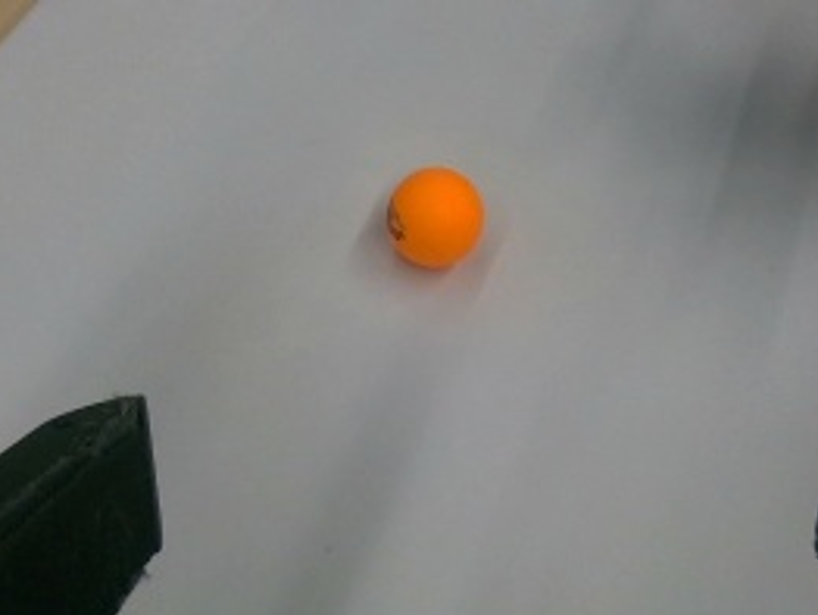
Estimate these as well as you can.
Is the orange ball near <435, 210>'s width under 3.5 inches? Yes
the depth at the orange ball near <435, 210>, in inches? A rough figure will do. Roughly 10 inches
